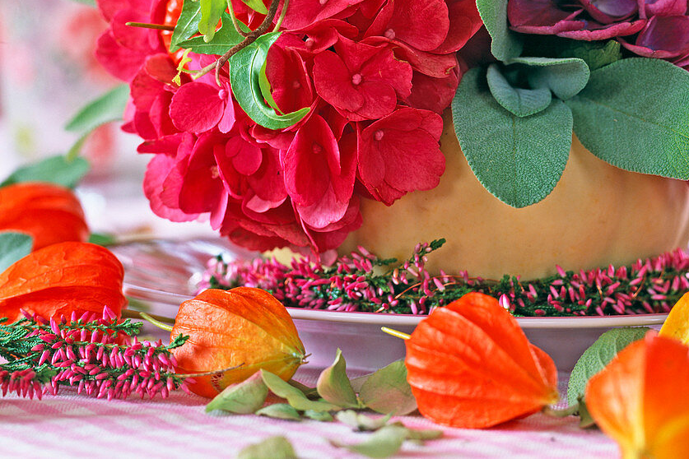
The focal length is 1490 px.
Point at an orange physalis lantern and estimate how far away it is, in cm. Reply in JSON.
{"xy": [477, 367], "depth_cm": 44.4}
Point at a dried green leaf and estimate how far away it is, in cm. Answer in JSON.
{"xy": [241, 396], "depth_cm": 45.7}
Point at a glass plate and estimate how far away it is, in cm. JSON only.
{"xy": [362, 331], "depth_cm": 49.8}
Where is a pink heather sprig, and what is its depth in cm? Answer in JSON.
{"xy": [444, 289], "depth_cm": 50.8}
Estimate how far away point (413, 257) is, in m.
0.515
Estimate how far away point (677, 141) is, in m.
0.497
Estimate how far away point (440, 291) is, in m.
0.508
